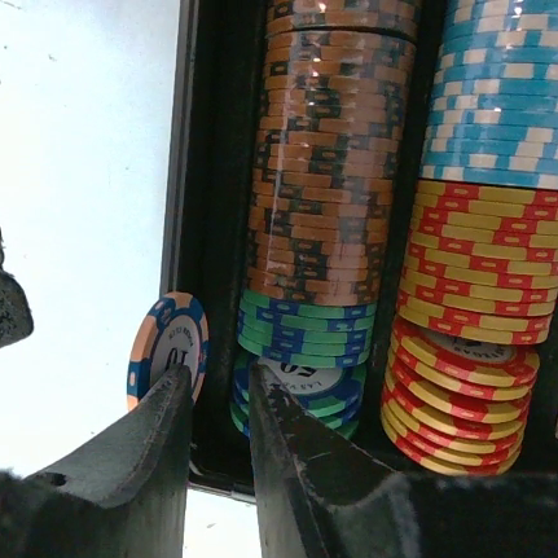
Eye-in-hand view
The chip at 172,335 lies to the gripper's left.
